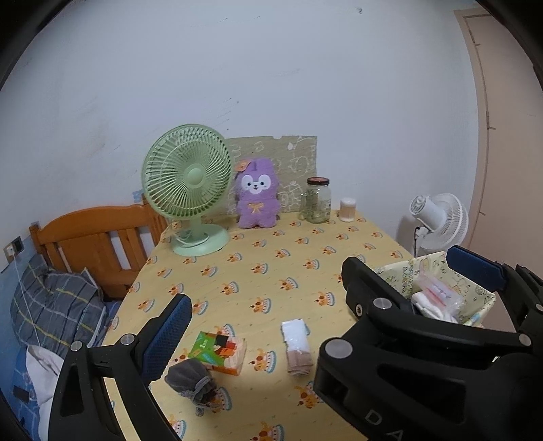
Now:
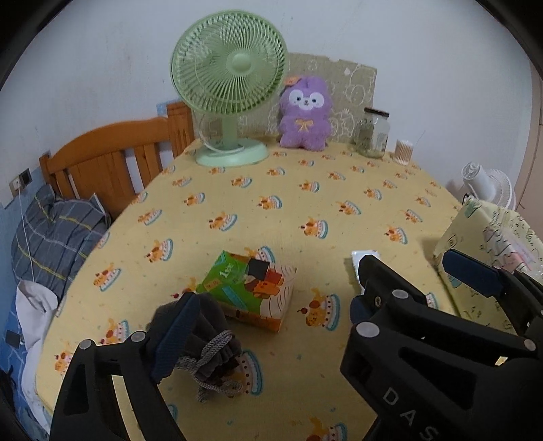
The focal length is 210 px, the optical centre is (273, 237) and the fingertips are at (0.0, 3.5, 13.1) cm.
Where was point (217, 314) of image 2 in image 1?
[200, 367]
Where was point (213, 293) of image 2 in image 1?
[197, 357]
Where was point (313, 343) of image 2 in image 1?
[259, 380]
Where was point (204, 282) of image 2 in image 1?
[191, 351]
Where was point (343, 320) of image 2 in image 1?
[278, 366]
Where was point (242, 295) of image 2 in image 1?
[214, 357]
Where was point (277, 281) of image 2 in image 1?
[233, 347]
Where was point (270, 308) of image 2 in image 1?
[230, 363]
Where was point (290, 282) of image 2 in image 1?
[241, 347]
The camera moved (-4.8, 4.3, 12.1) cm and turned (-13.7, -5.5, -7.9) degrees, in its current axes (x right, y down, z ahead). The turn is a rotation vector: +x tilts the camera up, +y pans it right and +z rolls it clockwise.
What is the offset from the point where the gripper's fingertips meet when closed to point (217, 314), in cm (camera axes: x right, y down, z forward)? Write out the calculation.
Match in image 1: (200, 367)
Lens distortion: too large to triangulate
Depth ≈ 13.2 cm
Right of the camera ≈ -3.8 cm
Down from the camera ≈ 5.3 cm
Offset = (right, down, depth) - fingertips = (-3.8, 5.3, 13.2) - (0.0, 3.5, 13.1) = (-3.8, 1.8, 0.1) cm
Would closing now pinch that exact spot? no
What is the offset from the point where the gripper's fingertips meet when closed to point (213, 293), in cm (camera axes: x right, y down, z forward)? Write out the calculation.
Match in image 1: (197, 357)
Lens distortion: too large to triangulate
Depth ≈ 15.1 cm
Right of the camera ≈ -4.6 cm
Down from the camera ≈ 4.3 cm
Offset = (right, down, depth) - fingertips = (-4.6, 4.3, 15.1) - (0.0, 3.5, 13.1) = (-4.6, 0.8, 2.0) cm
Would closing now pinch that exact spot? no
